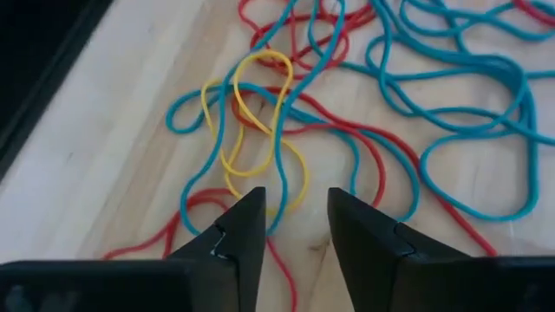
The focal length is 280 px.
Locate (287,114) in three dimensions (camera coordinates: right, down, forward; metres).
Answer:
(0.006, -0.020, 0.144)

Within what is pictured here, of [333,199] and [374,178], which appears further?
[374,178]

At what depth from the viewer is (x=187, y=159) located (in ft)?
0.480

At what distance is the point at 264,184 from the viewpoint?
0.135 metres

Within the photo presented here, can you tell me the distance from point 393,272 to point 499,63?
12.8cm

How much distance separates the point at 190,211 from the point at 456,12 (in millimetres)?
168

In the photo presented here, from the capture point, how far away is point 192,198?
0.455ft

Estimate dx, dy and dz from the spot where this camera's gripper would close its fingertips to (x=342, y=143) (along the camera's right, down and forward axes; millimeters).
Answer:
(21, -24, 26)

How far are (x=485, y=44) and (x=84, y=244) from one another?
0.224 m

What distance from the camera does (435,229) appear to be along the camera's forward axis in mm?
117

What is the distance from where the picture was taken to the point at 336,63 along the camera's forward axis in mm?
148

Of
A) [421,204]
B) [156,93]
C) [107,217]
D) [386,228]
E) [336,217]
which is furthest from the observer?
[156,93]

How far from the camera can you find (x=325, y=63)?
0.149 meters

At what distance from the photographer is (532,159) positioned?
0.119 metres

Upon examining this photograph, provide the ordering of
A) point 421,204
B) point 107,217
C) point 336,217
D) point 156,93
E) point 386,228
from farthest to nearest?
point 156,93
point 107,217
point 421,204
point 336,217
point 386,228

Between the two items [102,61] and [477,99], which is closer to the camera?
[477,99]

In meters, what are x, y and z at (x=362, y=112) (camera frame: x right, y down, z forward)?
(0.043, -0.021, 0.139)

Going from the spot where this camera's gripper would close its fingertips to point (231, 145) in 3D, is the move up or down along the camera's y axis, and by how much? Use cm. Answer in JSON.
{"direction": "up", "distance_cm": 2.3}

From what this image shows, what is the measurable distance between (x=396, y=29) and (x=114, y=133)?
0.166 metres

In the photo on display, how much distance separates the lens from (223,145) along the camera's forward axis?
14.5cm

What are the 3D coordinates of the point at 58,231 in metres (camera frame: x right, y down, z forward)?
(-0.113, 0.040, 0.145)

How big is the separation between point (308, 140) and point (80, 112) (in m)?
0.138

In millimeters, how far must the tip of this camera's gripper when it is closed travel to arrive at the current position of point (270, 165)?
34

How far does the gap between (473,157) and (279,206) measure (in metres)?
0.089

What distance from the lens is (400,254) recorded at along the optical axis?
0.061 m

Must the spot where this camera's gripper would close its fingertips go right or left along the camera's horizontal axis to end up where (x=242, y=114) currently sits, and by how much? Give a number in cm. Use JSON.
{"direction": "left", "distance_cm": 2.8}

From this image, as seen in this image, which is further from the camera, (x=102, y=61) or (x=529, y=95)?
(x=102, y=61)
